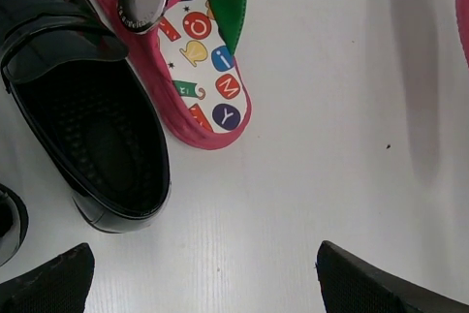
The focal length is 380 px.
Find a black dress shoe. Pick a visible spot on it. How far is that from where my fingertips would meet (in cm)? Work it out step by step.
Where the fingertips would meet: at (203, 250), depth ≈ 14.9 cm
Black dress shoe: at (31, 20), depth ≈ 25.0 cm
Forward = object depth - fingertip depth = 25.0 - 14.9 = 10.1 cm
Right of the fingertips ≈ -11.6 cm
Down from the fingertips ≈ -14.1 cm
Straight-line distance = √(forward² + right² + down²) = √(10.1² + (-11.6)² + (-14.1)²) = 20.9 cm
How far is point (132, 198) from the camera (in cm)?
28.5
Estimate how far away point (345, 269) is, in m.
0.12
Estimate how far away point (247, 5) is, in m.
0.40
